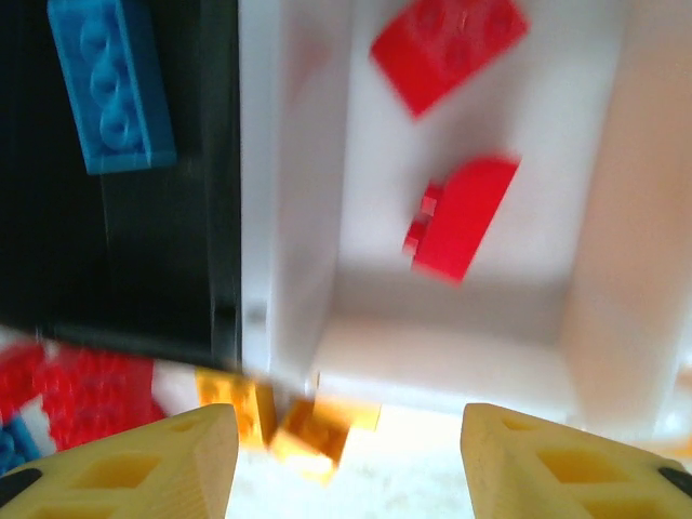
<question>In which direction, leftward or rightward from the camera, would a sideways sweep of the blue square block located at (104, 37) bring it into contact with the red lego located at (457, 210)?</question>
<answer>Rightward</answer>
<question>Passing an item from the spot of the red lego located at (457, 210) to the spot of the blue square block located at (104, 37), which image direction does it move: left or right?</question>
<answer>Left</answer>
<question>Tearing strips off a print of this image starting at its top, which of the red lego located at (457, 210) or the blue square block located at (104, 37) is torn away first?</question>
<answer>The blue square block</answer>
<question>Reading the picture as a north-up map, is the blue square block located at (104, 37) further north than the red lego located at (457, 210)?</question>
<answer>Yes</answer>
